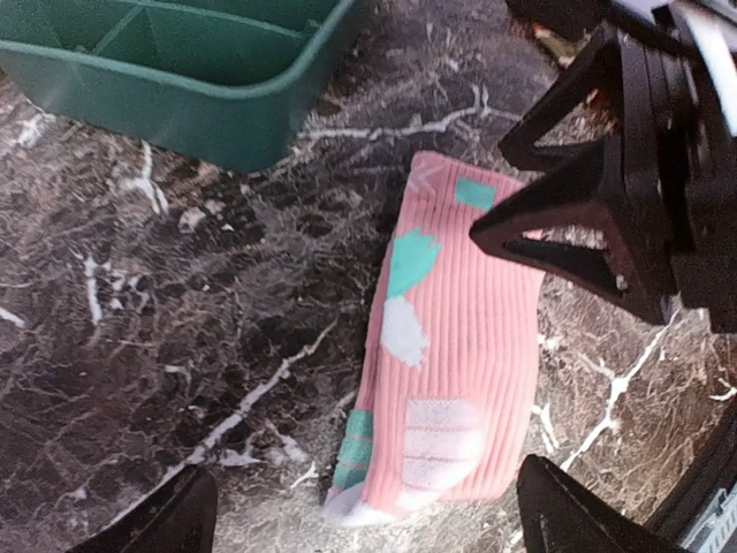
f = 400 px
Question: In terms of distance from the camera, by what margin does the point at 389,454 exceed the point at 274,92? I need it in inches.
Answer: 1.1 inches.

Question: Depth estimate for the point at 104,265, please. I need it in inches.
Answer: 7.5 inches.

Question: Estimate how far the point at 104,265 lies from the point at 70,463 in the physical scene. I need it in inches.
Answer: 4.5 inches.

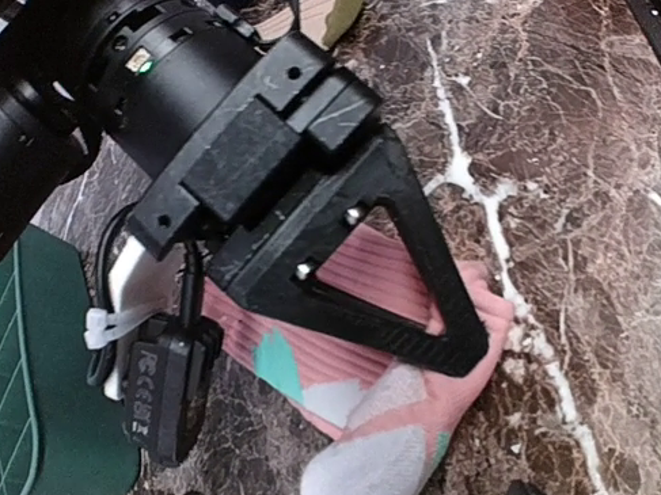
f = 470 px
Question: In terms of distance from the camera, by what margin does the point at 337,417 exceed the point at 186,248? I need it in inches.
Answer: 1.5 inches.

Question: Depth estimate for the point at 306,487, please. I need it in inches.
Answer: 5.1 inches.

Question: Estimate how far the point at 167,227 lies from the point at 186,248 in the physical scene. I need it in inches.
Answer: 1.9 inches.

